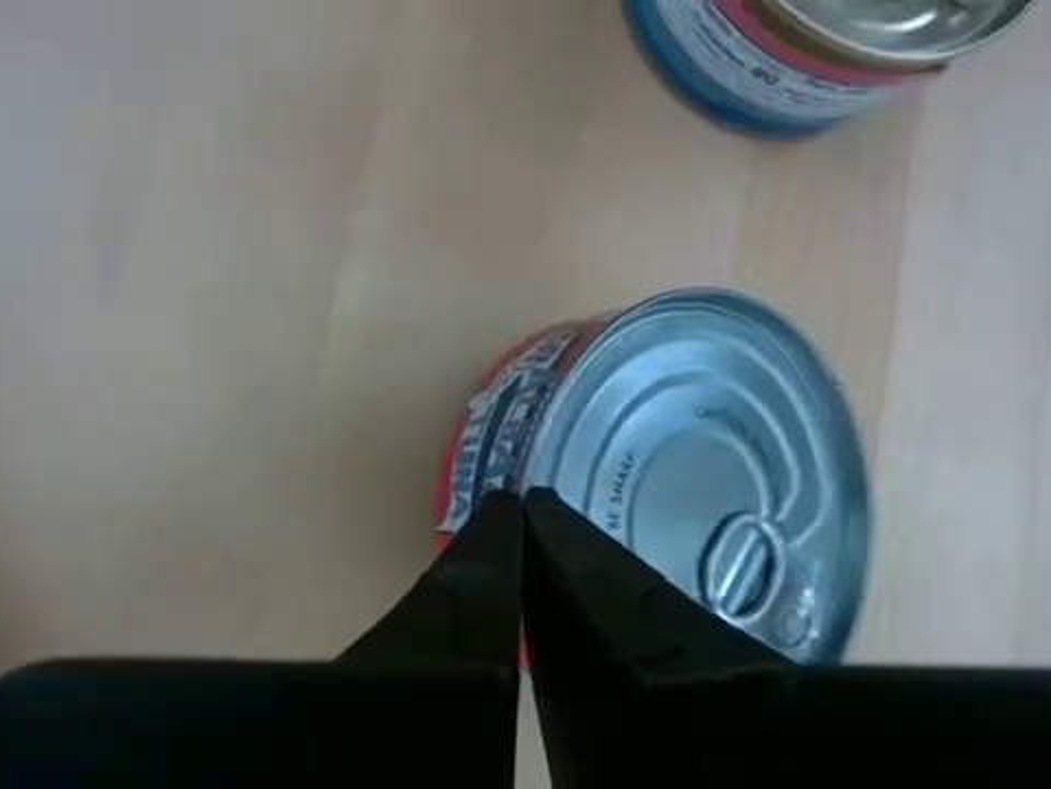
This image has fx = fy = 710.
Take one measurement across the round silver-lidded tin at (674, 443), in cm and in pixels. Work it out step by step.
True span ≈ 7.8 cm
Endpoints: (488, 376), (869, 514)
Span in pixels = √((869 - 488)² + (514 - 376)²) = 405 px
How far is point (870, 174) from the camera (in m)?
0.187
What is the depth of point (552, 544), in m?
0.085
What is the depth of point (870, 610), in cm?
17.7
